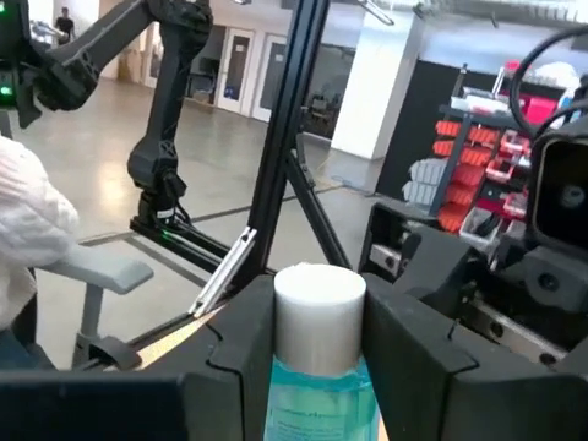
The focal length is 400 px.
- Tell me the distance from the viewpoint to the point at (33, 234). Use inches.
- 21.7 inches
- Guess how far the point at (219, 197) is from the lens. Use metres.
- 3.572 metres
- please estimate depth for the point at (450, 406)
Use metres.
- 0.060 metres
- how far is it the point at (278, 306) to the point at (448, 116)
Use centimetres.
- 265.4 centimetres
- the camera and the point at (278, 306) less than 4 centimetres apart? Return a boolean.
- false
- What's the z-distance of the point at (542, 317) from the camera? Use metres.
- 0.149 metres
